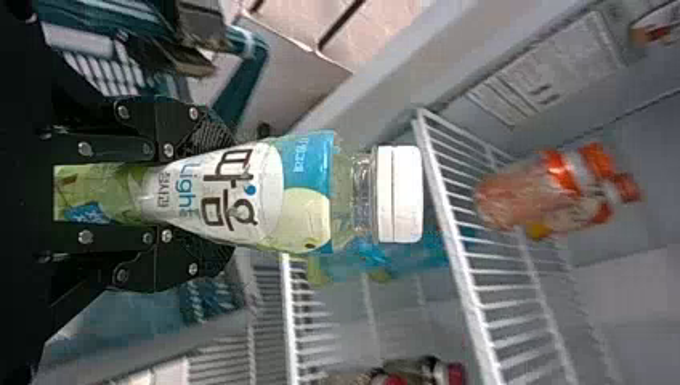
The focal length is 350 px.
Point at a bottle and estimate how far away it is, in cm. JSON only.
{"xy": [284, 194], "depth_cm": 12.6}
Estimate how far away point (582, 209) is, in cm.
41.7
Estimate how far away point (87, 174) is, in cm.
15.0
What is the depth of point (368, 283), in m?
0.649
